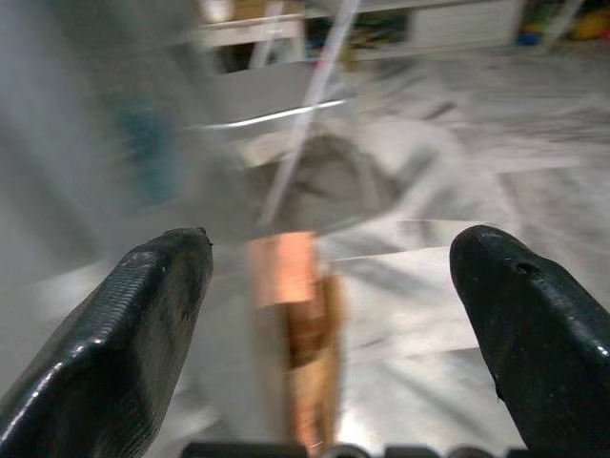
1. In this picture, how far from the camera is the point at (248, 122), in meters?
Estimated at 0.919 m.
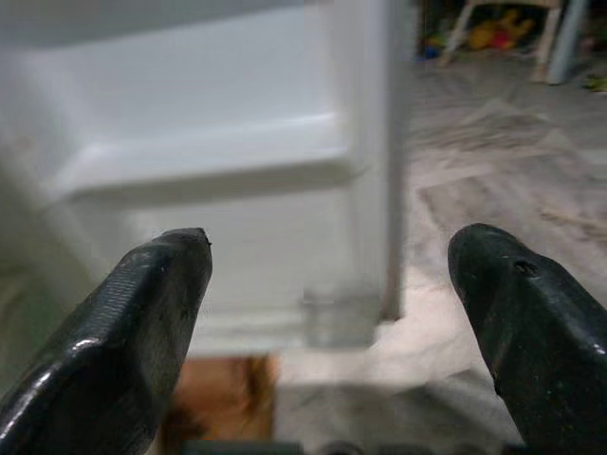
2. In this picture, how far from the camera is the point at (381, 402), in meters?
Estimated at 0.823 m.
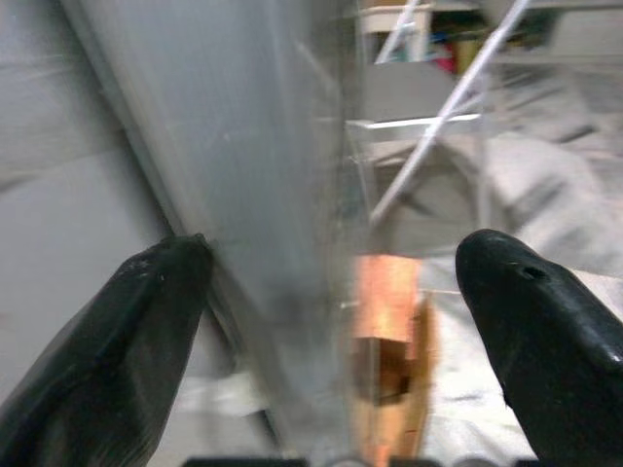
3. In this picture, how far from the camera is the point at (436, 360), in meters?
Estimated at 0.869 m.
